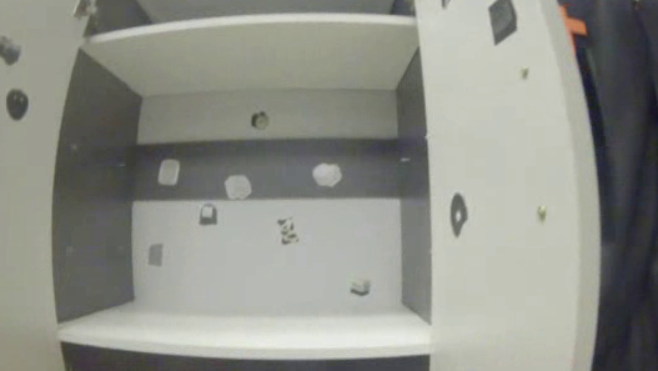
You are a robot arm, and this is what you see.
Would you say the spot at (468, 40) is behind the spot at (45, 109), depth-wise, from the camera's view? Yes or no? Answer: No.
Tell me the distance between the spot at (45, 109) and the spot at (220, 50). Answer in a sentence. Answer: A straight line from the spot at (45, 109) to the spot at (220, 50) would be 27.8 cm long.
Depth reading at the spot at (177, 286)? Answer in a sentence. Answer: The spot at (177, 286) has a depth from the camera of 69.0 cm.
Given the spot at (247, 145) and the spot at (53, 344), return the one farther from the camera. Answer in a sentence. Answer: Comparing the spot at (247, 145) with the spot at (53, 344), the object at greater depth is the spot at (247, 145).
distance from the spot at (177, 286) to the spot at (53, 344)? Answer in a sentence. Answer: The actual distance between the spot at (177, 286) and the spot at (53, 344) is close to 32.4 cm.
What depth would a depth sensor at the camera report for the spot at (139, 312)? Answer in a sentence. Answer: The camera is separated from the spot at (139, 312) by 57.3 cm.
Let me know whether the spot at (220, 50) is farther from the camera than 100 cm. Yes or no? Answer: No.
